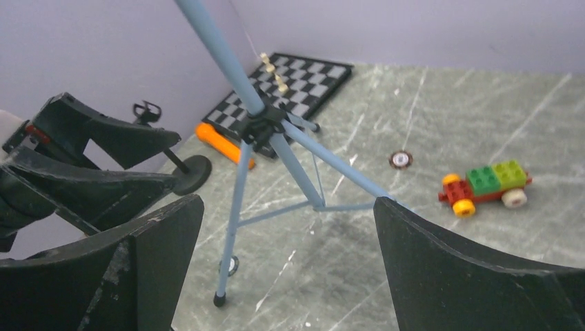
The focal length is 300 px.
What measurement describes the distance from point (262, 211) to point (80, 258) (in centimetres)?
51.9

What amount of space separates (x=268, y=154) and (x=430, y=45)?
0.41 metres

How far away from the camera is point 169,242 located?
112mm

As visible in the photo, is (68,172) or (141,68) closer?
(68,172)

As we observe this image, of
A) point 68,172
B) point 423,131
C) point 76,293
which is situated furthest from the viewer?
point 423,131

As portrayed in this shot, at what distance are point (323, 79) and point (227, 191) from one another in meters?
0.36

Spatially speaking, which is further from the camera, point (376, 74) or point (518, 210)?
point (376, 74)

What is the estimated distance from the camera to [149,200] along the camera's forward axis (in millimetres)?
277

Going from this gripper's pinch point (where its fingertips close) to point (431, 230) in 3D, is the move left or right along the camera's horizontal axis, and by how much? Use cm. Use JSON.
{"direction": "right", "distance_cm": 4.9}

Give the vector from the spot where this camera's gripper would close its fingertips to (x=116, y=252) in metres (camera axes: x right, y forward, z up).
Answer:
(-0.044, -0.069, -0.005)

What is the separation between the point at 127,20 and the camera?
2.323ft

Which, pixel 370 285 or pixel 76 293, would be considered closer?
pixel 76 293

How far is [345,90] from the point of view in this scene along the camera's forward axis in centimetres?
71.6

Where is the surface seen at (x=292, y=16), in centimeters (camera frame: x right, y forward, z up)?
(-1.3, 79.4, 39.2)

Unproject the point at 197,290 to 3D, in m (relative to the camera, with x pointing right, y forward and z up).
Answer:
(-0.178, 0.527, -0.224)

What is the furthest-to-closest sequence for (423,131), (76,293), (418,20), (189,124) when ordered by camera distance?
1. (189,124)
2. (418,20)
3. (423,131)
4. (76,293)

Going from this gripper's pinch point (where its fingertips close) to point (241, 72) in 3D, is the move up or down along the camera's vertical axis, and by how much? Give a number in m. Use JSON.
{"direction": "up", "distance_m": 0.111}

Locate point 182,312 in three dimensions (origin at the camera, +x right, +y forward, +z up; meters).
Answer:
(-0.199, 0.512, -0.256)

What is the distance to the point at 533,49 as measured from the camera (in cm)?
51.6

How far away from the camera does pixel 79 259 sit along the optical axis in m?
0.07

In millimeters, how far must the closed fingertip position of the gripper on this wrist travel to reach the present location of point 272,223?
420

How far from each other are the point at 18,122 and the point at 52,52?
1.594ft

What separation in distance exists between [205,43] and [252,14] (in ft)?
2.28

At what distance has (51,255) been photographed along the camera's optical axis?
73 millimetres

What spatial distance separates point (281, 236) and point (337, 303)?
0.15 metres

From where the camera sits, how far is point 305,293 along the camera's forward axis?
45.1cm

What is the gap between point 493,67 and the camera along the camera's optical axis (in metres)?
0.58
